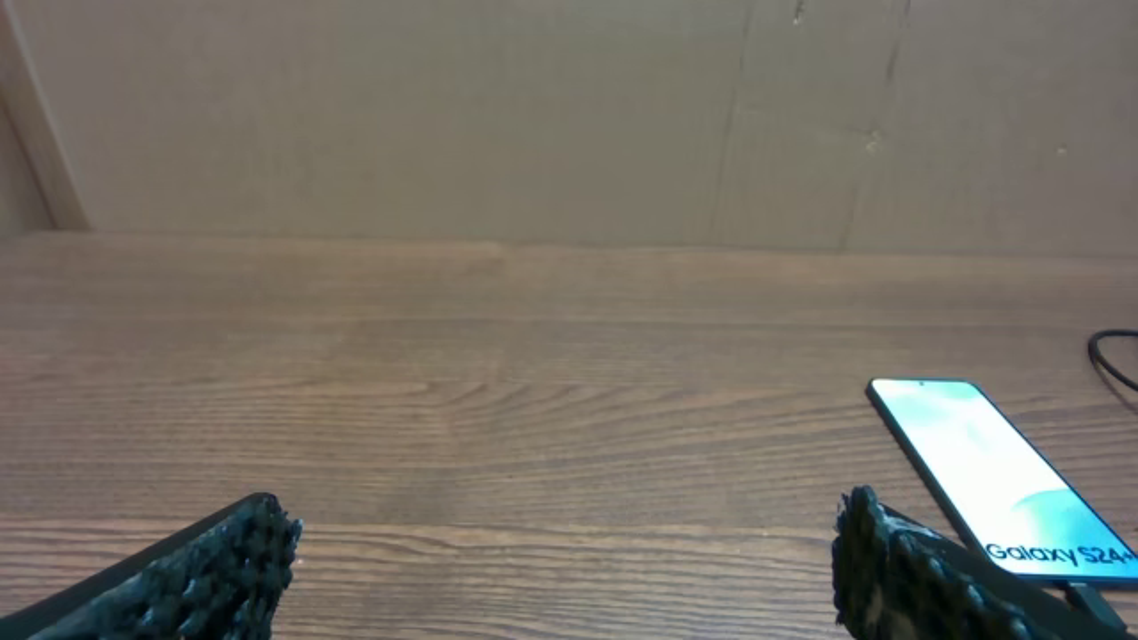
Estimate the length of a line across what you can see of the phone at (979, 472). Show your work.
True size ≈ 15.5 cm
Edge pixels: (890, 379), (1081, 580)
Apparent size = √((1081 − 890)² + (580 − 379)²) = 277 px
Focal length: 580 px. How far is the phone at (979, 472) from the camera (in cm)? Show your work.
Distance = focal length × true size / apparent size = 580 × 15.5 / 277 = 32.5 cm
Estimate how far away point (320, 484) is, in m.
0.322
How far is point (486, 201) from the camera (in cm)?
60.9
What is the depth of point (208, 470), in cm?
32.9
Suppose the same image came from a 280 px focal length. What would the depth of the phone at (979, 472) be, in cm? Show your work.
Distance = focal length × true size / apparent size = 280 × 15.5 / 277 = 15.7 cm
